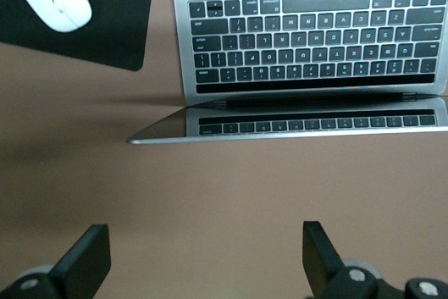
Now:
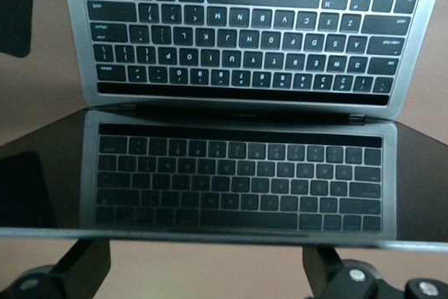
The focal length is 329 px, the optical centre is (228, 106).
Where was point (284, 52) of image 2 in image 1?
[345, 46]
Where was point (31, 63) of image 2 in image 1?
[143, 76]
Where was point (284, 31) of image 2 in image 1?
[344, 29]
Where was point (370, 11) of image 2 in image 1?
[411, 6]
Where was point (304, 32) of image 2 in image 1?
[359, 28]
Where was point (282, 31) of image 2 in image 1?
[342, 29]
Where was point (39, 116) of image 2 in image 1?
[147, 118]
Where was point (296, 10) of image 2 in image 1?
[352, 11]
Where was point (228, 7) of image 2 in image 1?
[298, 14]
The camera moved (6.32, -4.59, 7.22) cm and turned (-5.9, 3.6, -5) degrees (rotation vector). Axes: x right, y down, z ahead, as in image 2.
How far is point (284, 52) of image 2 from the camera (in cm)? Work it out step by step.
Same point in image 1: (345, 46)
Lens distortion: small
Without the rotation = (345, 46) rotated by (5.9, -3.6, 5) degrees = (331, 22)
Disparity in x = 331 − 284 = 47 px
Pixels from centre = 331 − 228 = 103 px
Depth = (focal length × move right − pixels from centre × move ahead) / disparity = (329 × 6.32 − 103 × 7.22) / 47 = (2079.28 − 743.66) / 47 = 1335.62 / 47 = 28.4 cm
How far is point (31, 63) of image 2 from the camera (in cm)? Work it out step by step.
Same point in image 1: (143, 76)
Lens distortion: small
Without the rotation = (143, 76) rotated by (5.9, -3.6, 5) degrees = (124, 32)
Disparity in x = 124 − 31 = 93 px
Pixels from centre = 124 − 228 = -104 px
Depth = (focal length × move right − pixels from centre × move ahead) / disparity = (329 × 6.32 − (-104) × 7.22) / 93 = (2079.28 − (-750.88)) / 93 = 2830.16 / 93 = 30.4 cm
